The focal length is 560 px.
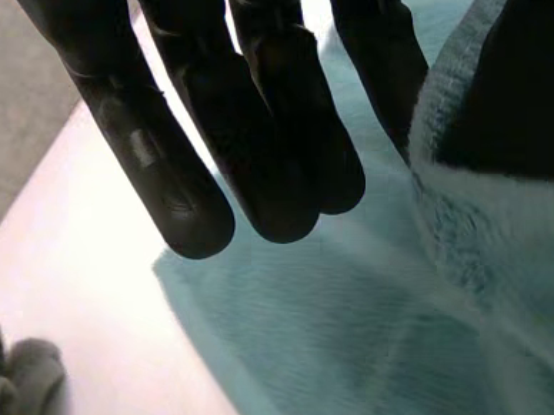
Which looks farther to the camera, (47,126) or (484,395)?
(47,126)

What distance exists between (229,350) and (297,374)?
0.05 m

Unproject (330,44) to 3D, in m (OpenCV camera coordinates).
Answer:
(0.032, -0.095, 0.333)

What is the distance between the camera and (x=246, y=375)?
0.25 meters

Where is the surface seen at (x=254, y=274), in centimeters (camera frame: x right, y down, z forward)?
(-1.0, 3.3, 27.8)

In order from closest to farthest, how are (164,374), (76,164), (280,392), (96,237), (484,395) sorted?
(484,395) → (280,392) → (164,374) → (96,237) → (76,164)

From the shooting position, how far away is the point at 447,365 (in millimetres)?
187

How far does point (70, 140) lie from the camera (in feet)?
1.96

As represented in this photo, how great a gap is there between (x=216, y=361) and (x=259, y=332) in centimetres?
2.9

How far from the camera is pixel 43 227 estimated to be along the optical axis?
0.53 meters

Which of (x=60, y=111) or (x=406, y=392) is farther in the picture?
(x=60, y=111)

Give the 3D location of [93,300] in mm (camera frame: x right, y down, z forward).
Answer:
(-122, 63, 388)

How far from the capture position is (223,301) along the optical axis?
0.29 meters

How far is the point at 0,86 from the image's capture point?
59.9 centimetres

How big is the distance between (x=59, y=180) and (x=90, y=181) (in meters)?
0.08

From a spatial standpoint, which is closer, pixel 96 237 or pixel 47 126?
pixel 96 237

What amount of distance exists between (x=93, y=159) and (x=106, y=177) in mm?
52

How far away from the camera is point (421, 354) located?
19.6cm

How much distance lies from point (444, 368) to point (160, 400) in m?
0.16

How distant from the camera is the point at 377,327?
215 millimetres

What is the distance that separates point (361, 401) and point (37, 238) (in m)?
0.41

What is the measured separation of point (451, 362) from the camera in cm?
18.6

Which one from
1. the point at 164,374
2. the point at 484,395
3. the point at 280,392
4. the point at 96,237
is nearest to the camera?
the point at 484,395
